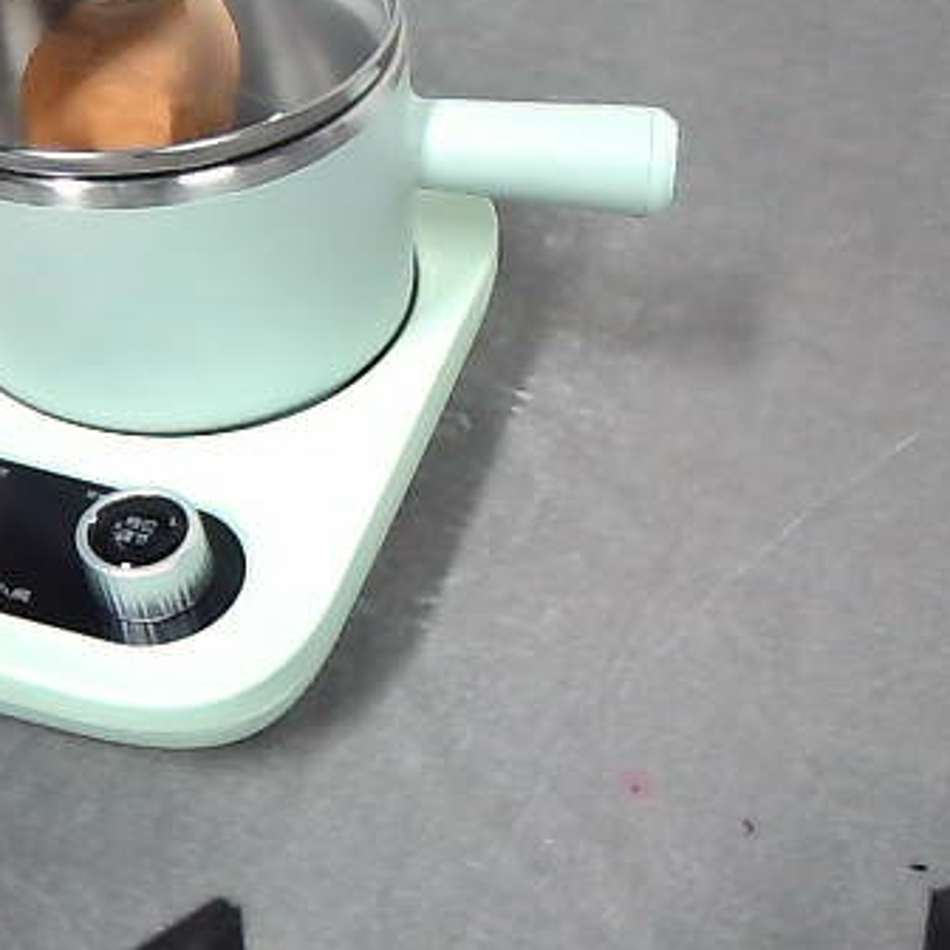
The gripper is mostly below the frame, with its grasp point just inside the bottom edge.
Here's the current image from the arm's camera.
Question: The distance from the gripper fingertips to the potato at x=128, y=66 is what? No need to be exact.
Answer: It's 33 centimetres.

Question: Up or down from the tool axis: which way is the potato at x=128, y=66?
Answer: It's up in the gripper's frame.

